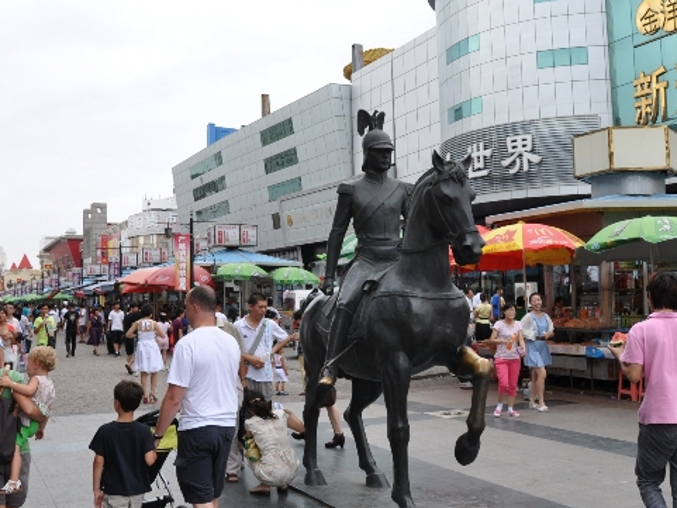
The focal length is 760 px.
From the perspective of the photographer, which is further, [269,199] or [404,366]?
[269,199]

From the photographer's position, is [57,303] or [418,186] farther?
[57,303]

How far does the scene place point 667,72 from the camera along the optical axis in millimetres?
32010

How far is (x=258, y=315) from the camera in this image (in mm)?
8285

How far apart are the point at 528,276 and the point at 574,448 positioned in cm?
2782

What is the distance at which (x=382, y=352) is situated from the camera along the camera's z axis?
598 cm

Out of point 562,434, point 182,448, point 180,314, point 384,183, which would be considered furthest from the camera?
point 180,314

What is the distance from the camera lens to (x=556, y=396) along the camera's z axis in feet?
46.2

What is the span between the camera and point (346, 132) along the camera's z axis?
52.3m

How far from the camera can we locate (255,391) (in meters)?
8.05

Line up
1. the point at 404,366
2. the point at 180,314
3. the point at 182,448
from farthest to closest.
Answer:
the point at 180,314 > the point at 404,366 > the point at 182,448

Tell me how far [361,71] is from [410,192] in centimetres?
4719

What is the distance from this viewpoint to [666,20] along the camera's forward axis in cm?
3217

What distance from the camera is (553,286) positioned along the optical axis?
735 inches

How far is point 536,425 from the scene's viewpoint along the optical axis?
10.8 meters

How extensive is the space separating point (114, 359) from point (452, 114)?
22.1 metres

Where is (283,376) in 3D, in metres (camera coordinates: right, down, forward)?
(-0.71, 1.59, 9.86)

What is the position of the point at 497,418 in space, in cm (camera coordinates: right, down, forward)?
(244, 253, 1149)

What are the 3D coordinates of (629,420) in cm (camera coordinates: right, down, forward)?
(433, 247, 1101)

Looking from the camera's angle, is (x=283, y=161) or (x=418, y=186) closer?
(x=418, y=186)

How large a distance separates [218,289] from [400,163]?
14.7m

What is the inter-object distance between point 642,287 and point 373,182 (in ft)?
39.4

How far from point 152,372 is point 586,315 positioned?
29.5 feet
